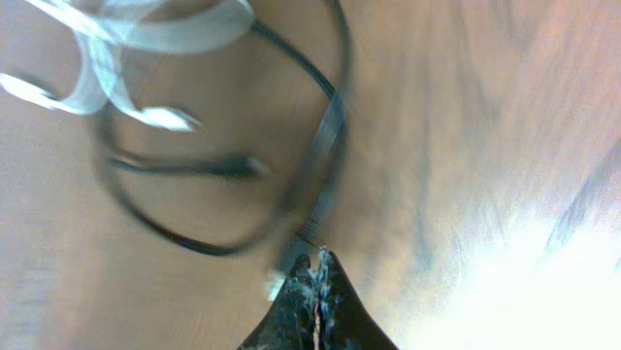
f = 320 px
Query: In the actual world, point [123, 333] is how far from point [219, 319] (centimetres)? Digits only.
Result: 8
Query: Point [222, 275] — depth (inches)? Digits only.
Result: 7
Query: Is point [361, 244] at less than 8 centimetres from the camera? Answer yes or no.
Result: no
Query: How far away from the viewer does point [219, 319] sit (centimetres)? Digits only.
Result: 19
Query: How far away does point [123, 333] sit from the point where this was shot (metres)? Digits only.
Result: 0.21
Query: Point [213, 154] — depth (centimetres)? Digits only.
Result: 20
